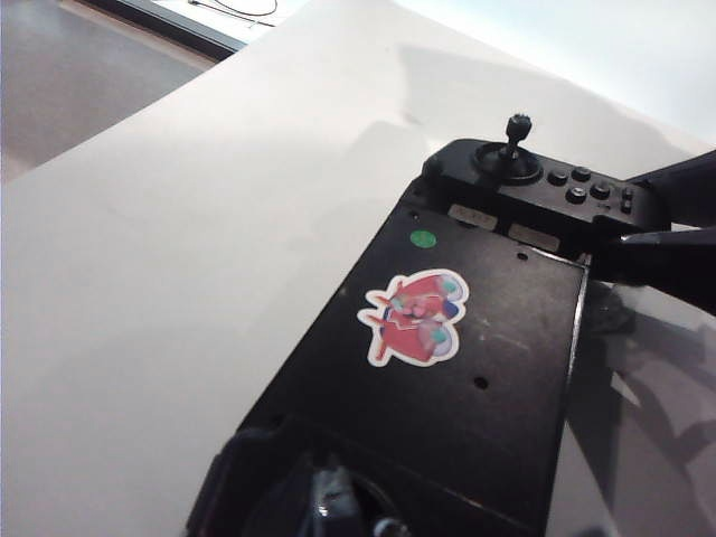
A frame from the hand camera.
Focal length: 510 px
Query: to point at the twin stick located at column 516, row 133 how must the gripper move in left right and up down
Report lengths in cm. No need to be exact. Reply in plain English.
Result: The sideways and vertical offset from the gripper's axis to the twin stick located at column 516, row 133 is 7 cm to the right and 3 cm up.
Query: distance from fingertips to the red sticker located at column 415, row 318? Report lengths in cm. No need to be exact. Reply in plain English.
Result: Straight-line range from the fingertips to the red sticker located at column 415, row 318: 8 cm.
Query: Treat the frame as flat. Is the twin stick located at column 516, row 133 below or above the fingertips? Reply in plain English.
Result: In the frame, the twin stick located at column 516, row 133 is above the fingertips.
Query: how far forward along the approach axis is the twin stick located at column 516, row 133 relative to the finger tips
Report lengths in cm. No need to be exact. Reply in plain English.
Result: Measured along the approach axis, the fingertips are short of the twin stick located at column 516, row 133 by 15 cm.
